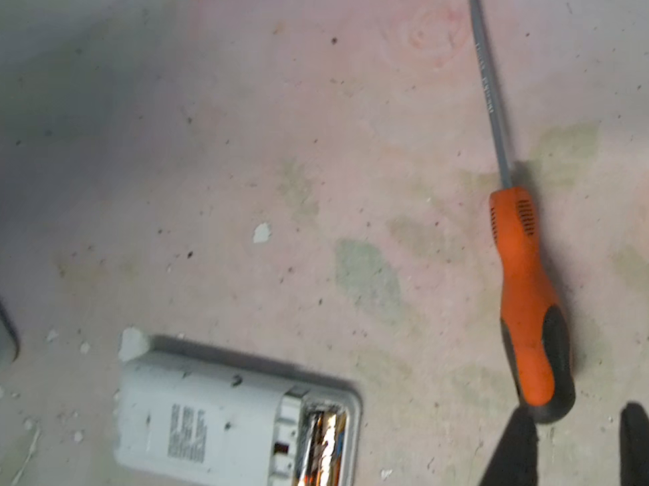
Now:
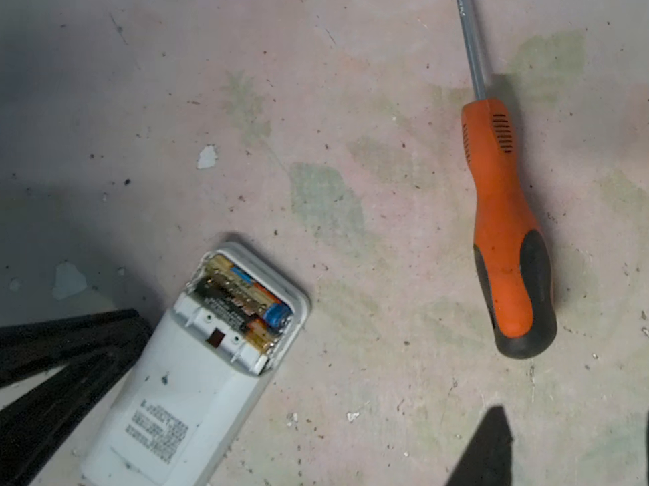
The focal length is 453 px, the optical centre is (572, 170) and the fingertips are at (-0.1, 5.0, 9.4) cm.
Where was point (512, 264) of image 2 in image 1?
[535, 338]
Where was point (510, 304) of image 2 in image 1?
[533, 375]
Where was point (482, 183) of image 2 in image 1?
[508, 262]
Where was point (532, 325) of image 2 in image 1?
[553, 394]
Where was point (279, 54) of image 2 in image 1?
[327, 142]
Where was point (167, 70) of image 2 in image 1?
[229, 156]
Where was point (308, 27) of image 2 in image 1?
[354, 119]
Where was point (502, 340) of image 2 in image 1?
[525, 408]
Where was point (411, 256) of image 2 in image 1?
[442, 323]
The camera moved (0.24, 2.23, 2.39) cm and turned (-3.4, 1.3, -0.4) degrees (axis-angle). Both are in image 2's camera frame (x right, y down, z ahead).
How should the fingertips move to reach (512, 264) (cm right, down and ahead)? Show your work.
In image 1: (535, 338)
Lens distortion: small, but non-square pixels can throw off triangulation
Depth ≈ 17.8 cm
Right of the camera ≈ -2.4 cm
Down from the camera ≈ 3.4 cm
Offset = (right, down, depth) − fingertips = (-2.4, 3.4, 17.8) − (-0.1, 5.0, 9.4) = (-2.3, -1.6, 8.4) cm
Would closing now pinch that exact spot? no
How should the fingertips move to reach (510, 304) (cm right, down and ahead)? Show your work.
In image 1: (533, 375)
Lens distortion: small, but non-square pixels can throw off triangulation
Depth ≈ 17.8 cm
Right of the camera ≈ -2.4 cm
Down from the camera ≈ 4.9 cm
Offset = (right, down, depth) − fingertips = (-2.4, 4.9, 17.8) − (-0.1, 5.0, 9.4) = (-2.3, -0.1, 8.4) cm
Would closing now pinch that exact spot? no
